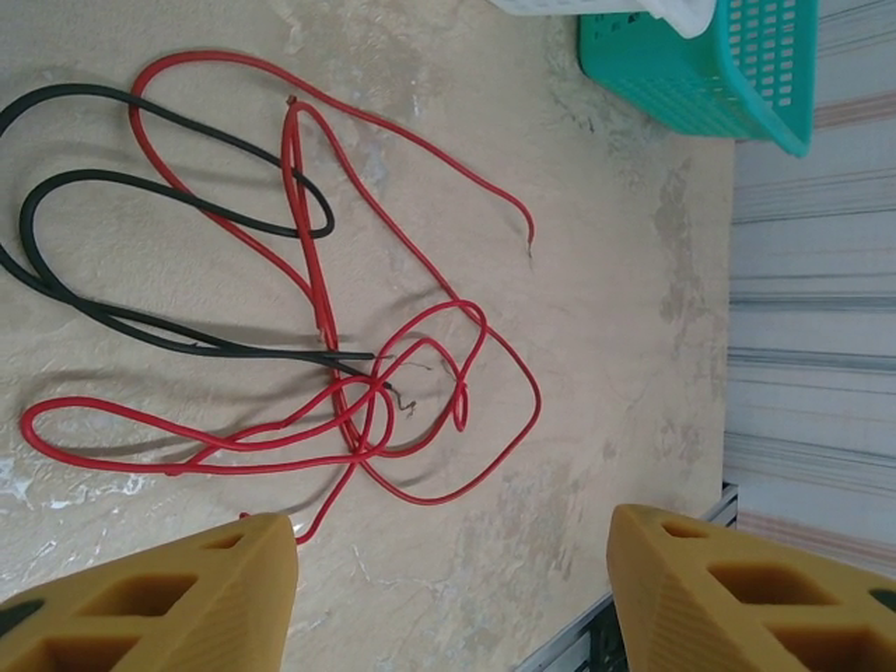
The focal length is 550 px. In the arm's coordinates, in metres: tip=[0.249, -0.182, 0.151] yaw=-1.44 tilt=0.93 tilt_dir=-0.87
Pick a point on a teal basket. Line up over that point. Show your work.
Teal basket: at (738, 80)
Spot straight below the gripper: (147, 429)
Gap right in the image ≈ 0.280 m
Gap up in the image ≈ 0.182 m
Image right, in the arm's axes = (cos(yaw), sin(yaw)) = (cos(-1.44), sin(-1.44)) = (0.130, -0.991)
Image up, in the arm's axes = (-sin(yaw), cos(yaw)) = (0.991, 0.130)
Move = gap right * image right + gap up * image up = 0.280 * (0.130, -0.991) + 0.182 * (0.991, 0.130) = (0.217, -0.254) m
Goal = tip + move = (0.249, -0.182) + (0.217, -0.254) = (0.466, -0.436) m
Length of the move = sqrt(0.217^2 + (-0.254)^2) = 0.334 m
Lined up already (within 0.02 m)? 0.334 >= 0.02, so no
